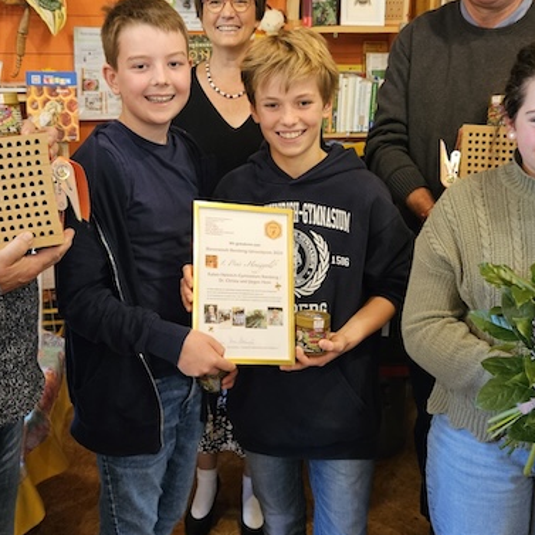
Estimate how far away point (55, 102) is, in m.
3.561
